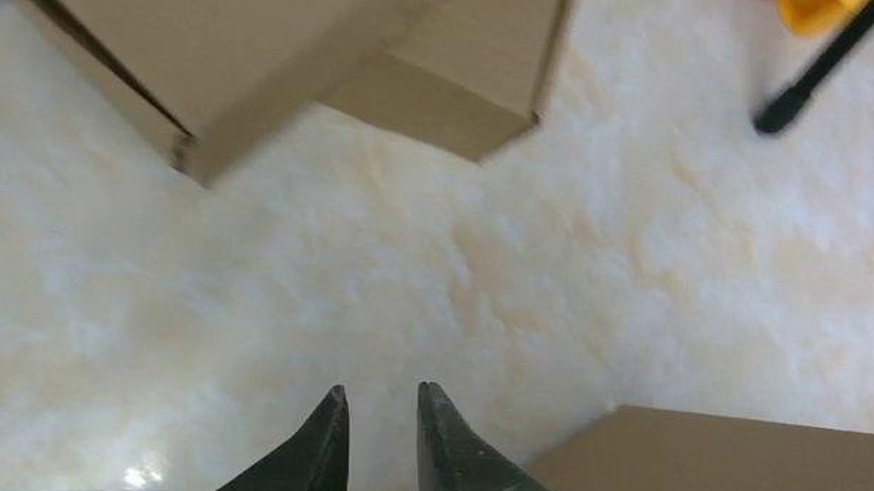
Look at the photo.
The cardboard at pixel (660, 464) doesn't move. Which way, right or left, does the box at pixel (454, 91) need to travel in the image to reach it? right
Is the cardboard at pixel (660, 464) down or up from the box at pixel (454, 91), going by the image? down
